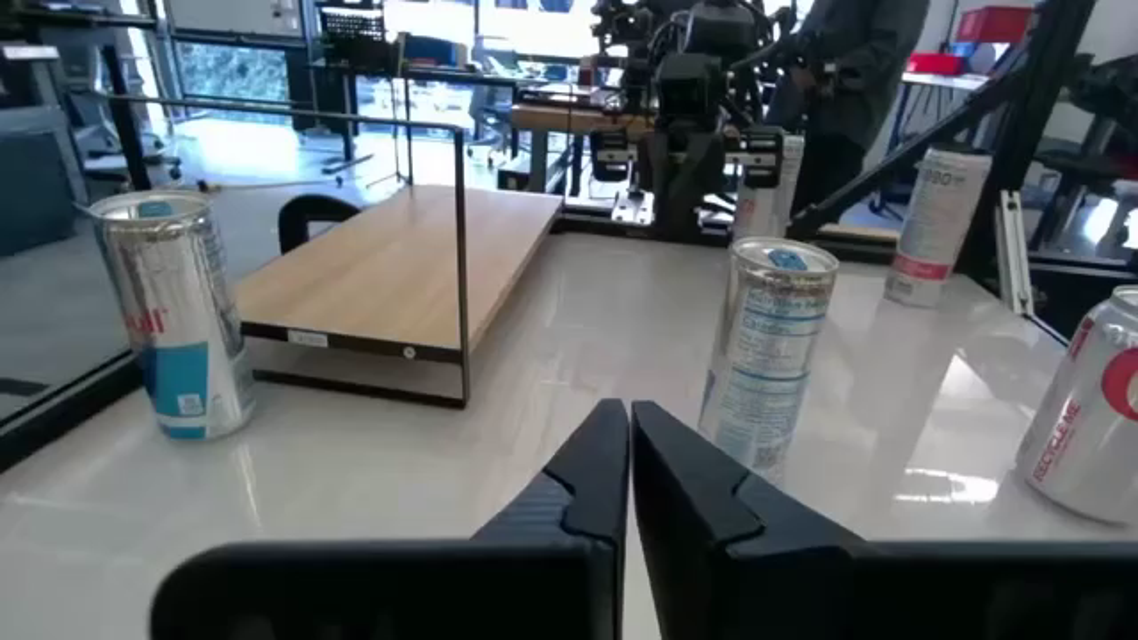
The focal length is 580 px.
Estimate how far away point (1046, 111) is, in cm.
61.2
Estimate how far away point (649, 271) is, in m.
0.64
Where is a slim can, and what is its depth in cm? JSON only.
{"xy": [785, 272], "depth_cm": 27.4}
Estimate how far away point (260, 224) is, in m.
2.82
